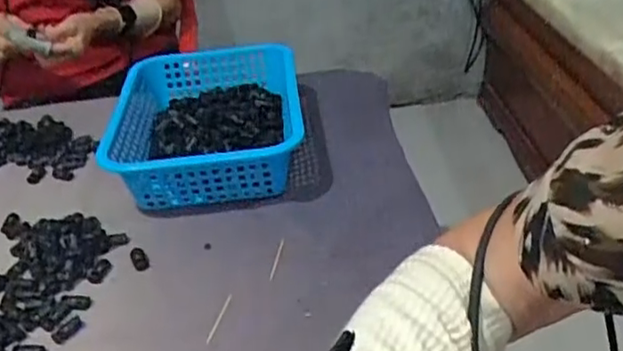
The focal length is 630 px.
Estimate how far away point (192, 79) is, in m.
0.73
